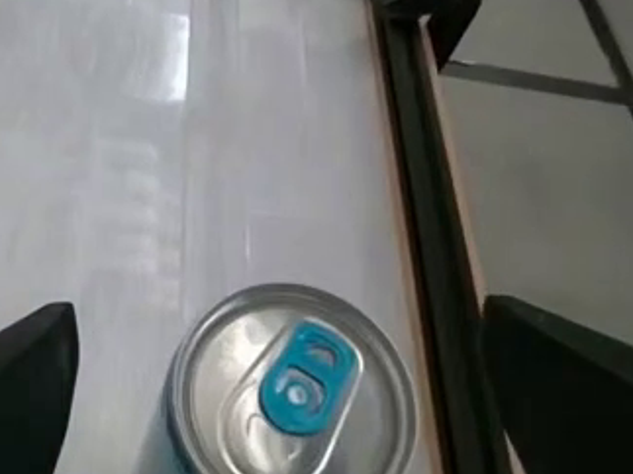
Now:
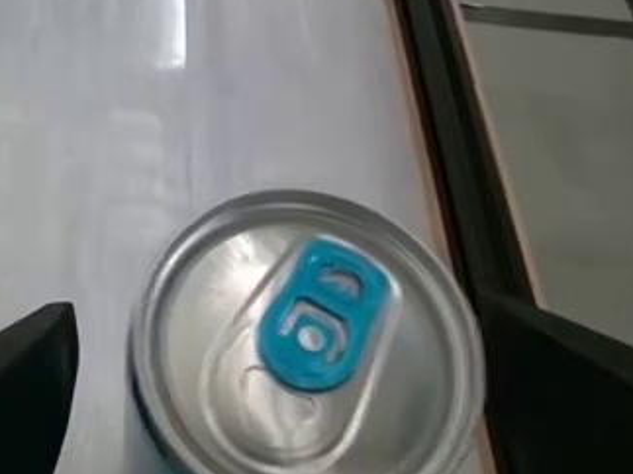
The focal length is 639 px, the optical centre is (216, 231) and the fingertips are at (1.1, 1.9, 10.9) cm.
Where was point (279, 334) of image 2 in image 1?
[274, 391]
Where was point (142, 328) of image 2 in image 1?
[176, 382]
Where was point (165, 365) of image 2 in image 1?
[192, 410]
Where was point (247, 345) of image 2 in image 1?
[251, 398]
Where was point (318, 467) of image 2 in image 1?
out of view
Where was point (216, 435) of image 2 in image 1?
[228, 463]
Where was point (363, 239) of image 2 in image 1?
[339, 322]
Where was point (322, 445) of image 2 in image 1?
[301, 473]
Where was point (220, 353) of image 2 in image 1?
[231, 403]
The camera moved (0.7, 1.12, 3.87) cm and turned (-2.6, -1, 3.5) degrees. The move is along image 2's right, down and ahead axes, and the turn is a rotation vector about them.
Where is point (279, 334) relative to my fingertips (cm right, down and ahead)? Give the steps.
In image 1: (274, 391)
Lens distortion: small
With the camera's turn undone = (274, 391) rotated by (2.6, 1, -3.5) degrees = (293, 357)
Disparity in y = 357 - 334 = 23 px
Pixels from centre = 357 - 231 = 126 px
Depth = (focal length × move down - pixels from centre × move ahead) / disparity = (639 × 1.12 - 126 × 3.87) / 23 = (715.68 - 487.62) / 23 = 228.06 / 23 = 9.9 cm
Right of the camera = (x - centre x) × depth / focal length = (279 - 216) × 9.9 / 639 = 1.0 cm
Down from the camera = (y - centre y) × depth / focal length = (334 - 231) × 9.9 / 639 = 1.6 cm
Offset = (right, down, depth) - fingertips = (1.0, 1.6, 9.9) - (1.1, 1.9, 10.9) = (-0.1, -0.3, -1.0) cm
Between the fingers? yes
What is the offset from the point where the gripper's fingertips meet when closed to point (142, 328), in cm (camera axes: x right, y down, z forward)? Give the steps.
In image 1: (176, 382)
Lens distortion: small
With the camera's turn undone = (176, 382) rotated by (2.6, 1, -3.5) degrees = (196, 353)
Disparity in x = 196 - 142 = 54 px
Pixels from centre = 196 - 216 = -20 px
Depth = (focal length × move right - pixels from centre × move ahead) / disparity = (639 × 0.7 - (-20) × 3.87) / 54 = (447.3 - (-77.4)) / 54 = 524.7 / 54 = 9.7 cm
Right of the camera = (x - centre x) × depth / focal length = (142 - 216) × 9.7 / 639 = -1.1 cm
Down from the camera = (y - centre y) × depth / focal length = (328 - 231) × 9.7 / 639 = 1.5 cm
Offset = (right, down, depth) - fingertips = (-1.1, 1.5, 9.7) - (1.1, 1.9, 10.9) = (-2.2, -0.4, -1.2) cm
Between the fingers? maybe
